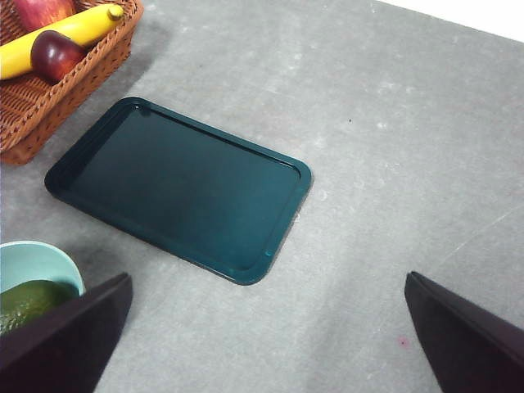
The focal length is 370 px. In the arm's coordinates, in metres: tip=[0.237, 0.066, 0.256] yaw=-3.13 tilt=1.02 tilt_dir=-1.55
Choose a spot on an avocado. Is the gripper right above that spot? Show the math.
Avocado: at (29, 304)
Spot straight below the gripper: below the picture
Offset right in the picture ≈ -0.189 m
Offset up in the picture ≈ 0.055 m
Picture right, in the arm's axes = (cos(yaw), sin(yaw)) = (cos(-3.13), sin(-3.13)) = (-1.000, -0.012)
Picture up, in the arm's axes = (-sin(yaw), cos(yaw)) = (0.012, -1.000)
Move = offset right × picture right + offset up × picture up = -0.189 × (-1.000, -0.012) + 0.055 × (0.012, -1.000) = (0.190, -0.053) m
Target = tip + move = (0.237, 0.066) + (0.190, -0.053) = (0.427, 0.013) m
Distance to move = √(0.190² + (-0.053)²) = 0.197 m
Lined up (within 0.02 m)? 0.197 ≥ 0.02, so no
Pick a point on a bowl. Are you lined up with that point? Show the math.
Bowl: at (33, 259)
Spot straight below the gripper: below the picture
Offset right in the picture ≈ -0.212 m
Offset up in the picture ≈ 0.101 m
Picture right, in the arm's axes = (cos(yaw), sin(yaw)) = (cos(-3.13), sin(-3.13)) = (-1.000, -0.012)
Picture up, in the arm's axes = (-sin(yaw), cos(yaw)) = (0.012, -1.000)
Move = offset right × picture right + offset up × picture up = -0.212 × (-1.000, -0.012) + 0.101 × (0.012, -1.000) = (0.213, -0.098) m
Target = tip + move = (0.237, 0.066) + (0.213, -0.098) = (0.450, -0.032) m
Distance to move = √(0.213² + (-0.098)²) = 0.234 m
Lined up (within 0.02 m)? 0.234 ≥ 0.02, so no
